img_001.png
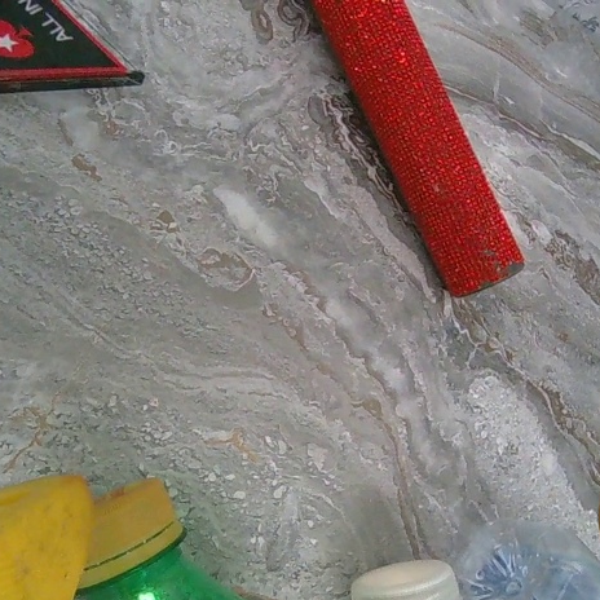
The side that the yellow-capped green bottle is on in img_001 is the left.
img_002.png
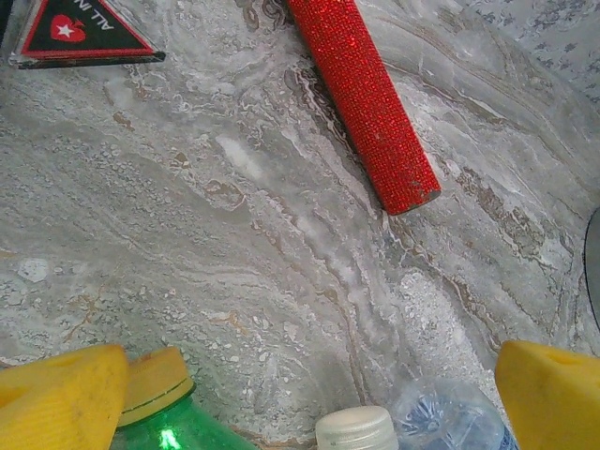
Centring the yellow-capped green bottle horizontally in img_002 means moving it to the right.
